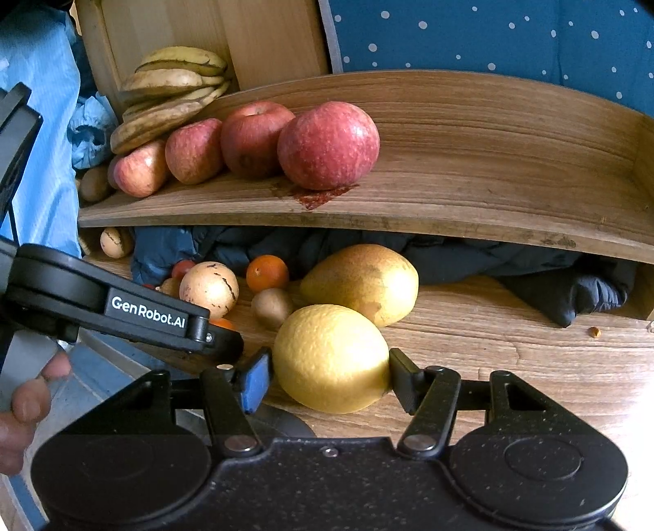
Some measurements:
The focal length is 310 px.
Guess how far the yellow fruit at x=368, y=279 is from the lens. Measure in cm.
17.0 cm
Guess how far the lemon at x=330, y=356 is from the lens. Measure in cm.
11.9 cm
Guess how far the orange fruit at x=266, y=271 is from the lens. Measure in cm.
22.1 cm
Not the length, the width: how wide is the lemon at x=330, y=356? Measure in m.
0.050 m
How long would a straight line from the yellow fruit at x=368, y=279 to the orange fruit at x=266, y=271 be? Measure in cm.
8.5 cm
